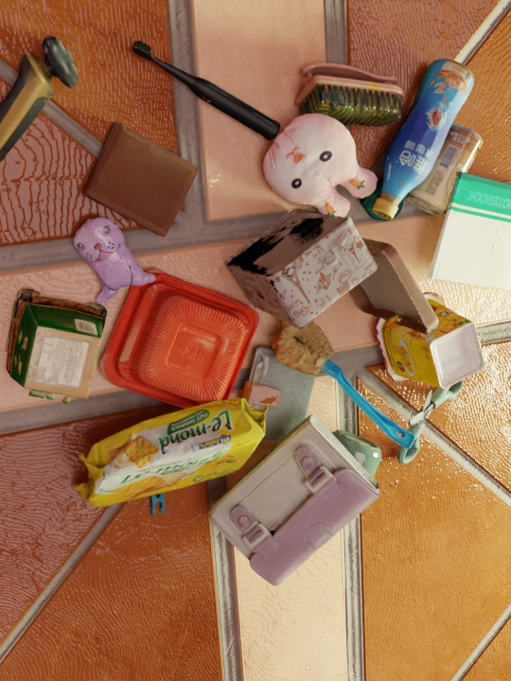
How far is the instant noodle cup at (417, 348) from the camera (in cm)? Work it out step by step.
Edge pixels: (376, 339), (478, 339)
True size: about 14.3 cm
Size in the image = 478 - 376 = 102 px
Focal length: about 870 px
Depth = focal length * true size / size in the image = 870 * 14.3 / 102 = 122.0 cm
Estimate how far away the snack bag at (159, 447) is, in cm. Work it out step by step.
Edge pixels: (76, 488), (265, 433)
True size: about 25.6 cm
Size in the image = sqrt((265 - 76)^2 + (488 - 433)^2) = 197 px
Depth = focal length * true size / size in the image = 870 * 25.6 / 197 = 113.1 cm
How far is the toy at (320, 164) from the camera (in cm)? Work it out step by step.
Edge pixels: (278, 133), (349, 212)
True size: about 13.8 cm
Size in the image = sqrt((349 - 278)^2 + (212 - 133)^2) = 106 px
Depth = focal length * true size / size in the image = 870 * 13.8 / 106 = 113.3 cm
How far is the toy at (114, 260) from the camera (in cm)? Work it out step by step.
Edge pixels: (93, 217), (124, 287)
True size: about 9.5 cm
Size in the image = sqrt((124 - 93)^2 + (287 - 217)^2) = 77 px
Depth = focal length * true size / size in the image = 870 * 9.5 / 77 = 107.3 cm
